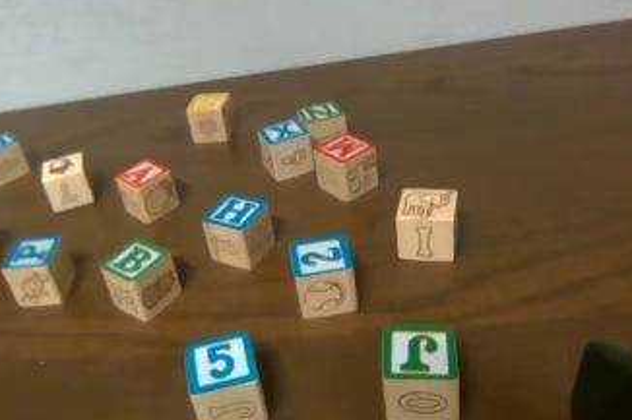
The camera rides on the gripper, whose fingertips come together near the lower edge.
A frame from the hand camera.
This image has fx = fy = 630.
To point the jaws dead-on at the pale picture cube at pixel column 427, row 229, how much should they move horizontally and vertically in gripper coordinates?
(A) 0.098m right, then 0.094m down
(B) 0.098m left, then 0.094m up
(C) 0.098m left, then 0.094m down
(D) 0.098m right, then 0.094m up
A
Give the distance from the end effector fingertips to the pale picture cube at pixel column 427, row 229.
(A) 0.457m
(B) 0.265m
B
